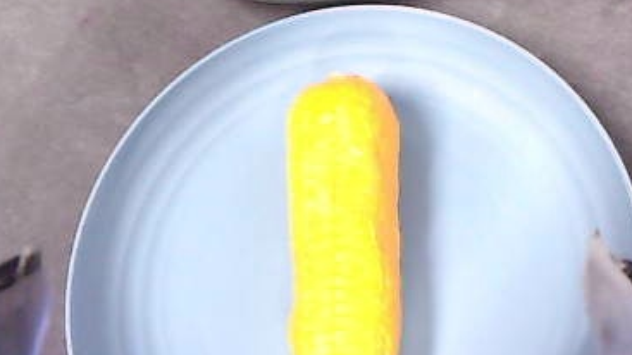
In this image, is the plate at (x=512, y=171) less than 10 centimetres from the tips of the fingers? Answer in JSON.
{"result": false}
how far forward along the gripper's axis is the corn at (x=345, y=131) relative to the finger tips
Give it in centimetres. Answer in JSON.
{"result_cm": 12.7}
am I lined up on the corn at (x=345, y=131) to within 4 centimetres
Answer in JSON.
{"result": true}
